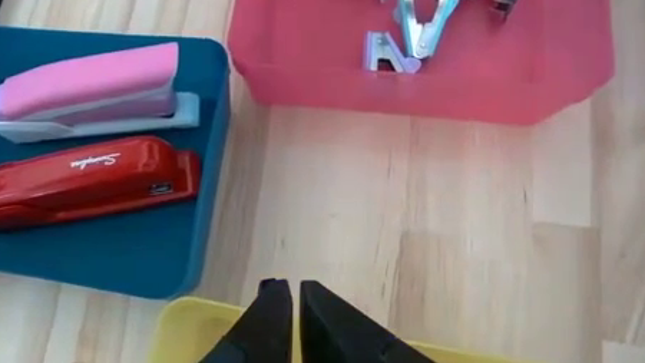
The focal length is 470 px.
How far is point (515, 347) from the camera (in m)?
0.319
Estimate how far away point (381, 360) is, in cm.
6.6
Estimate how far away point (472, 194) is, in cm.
34.9
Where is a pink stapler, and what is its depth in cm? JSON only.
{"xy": [99, 95], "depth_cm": 33.0}
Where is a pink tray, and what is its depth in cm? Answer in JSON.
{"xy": [516, 68], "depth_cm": 37.0}
